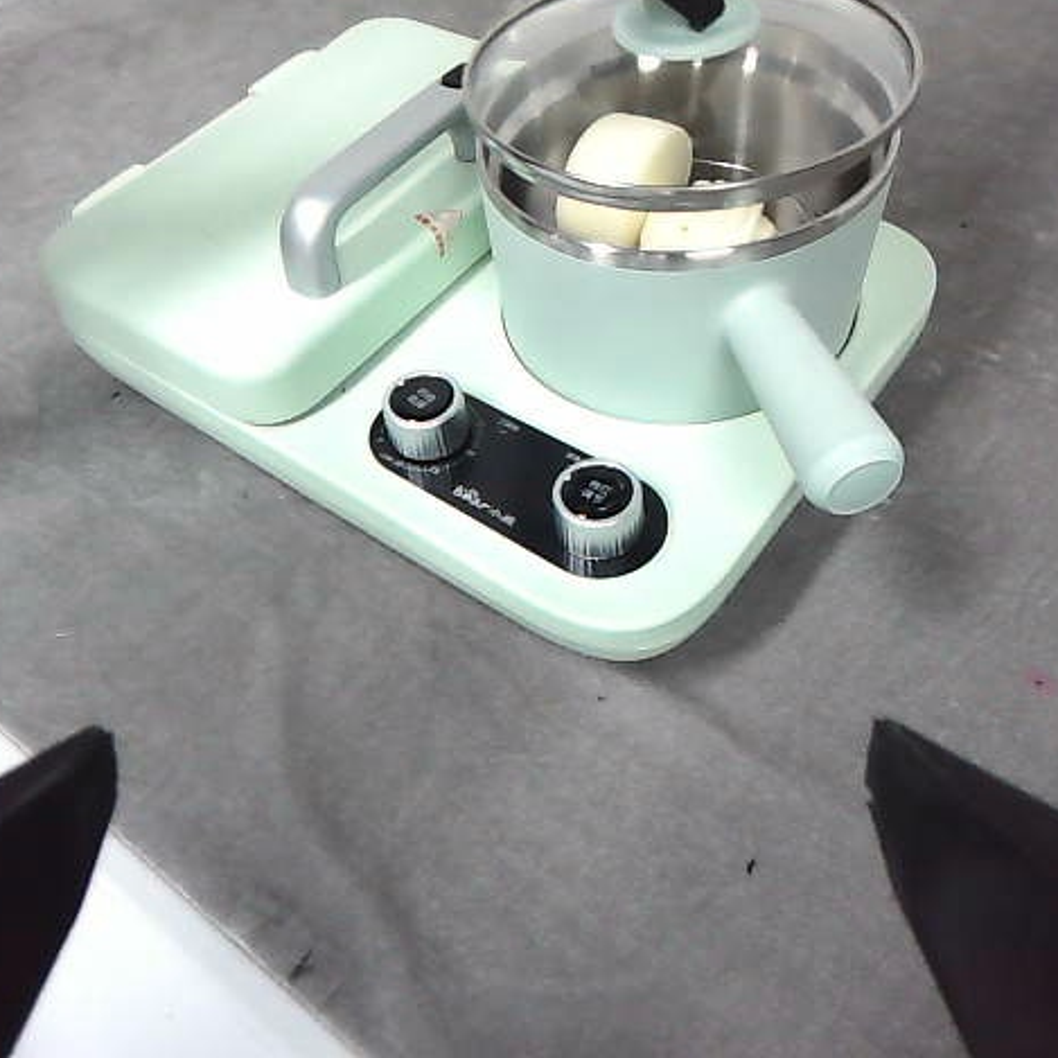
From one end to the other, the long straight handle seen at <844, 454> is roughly 0.09 m.
